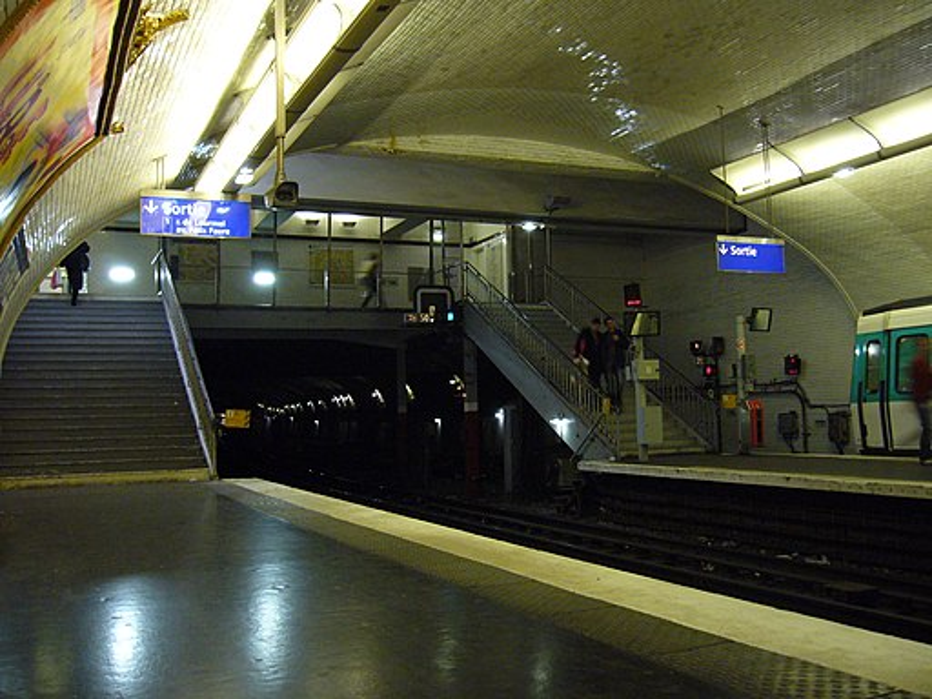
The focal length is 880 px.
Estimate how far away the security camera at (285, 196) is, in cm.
832.0
